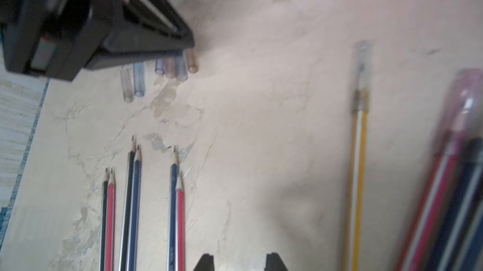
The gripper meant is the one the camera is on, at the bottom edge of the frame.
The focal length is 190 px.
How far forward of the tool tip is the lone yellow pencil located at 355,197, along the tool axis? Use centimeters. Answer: 3.5 centimeters
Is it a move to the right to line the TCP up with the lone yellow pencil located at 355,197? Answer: yes
